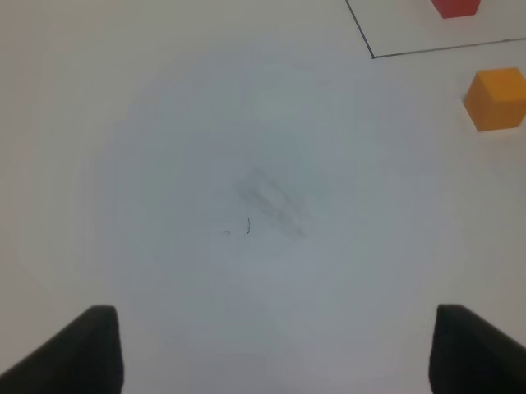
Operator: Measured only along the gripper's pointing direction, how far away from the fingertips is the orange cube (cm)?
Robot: 33.8cm
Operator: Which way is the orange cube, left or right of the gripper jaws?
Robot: Right
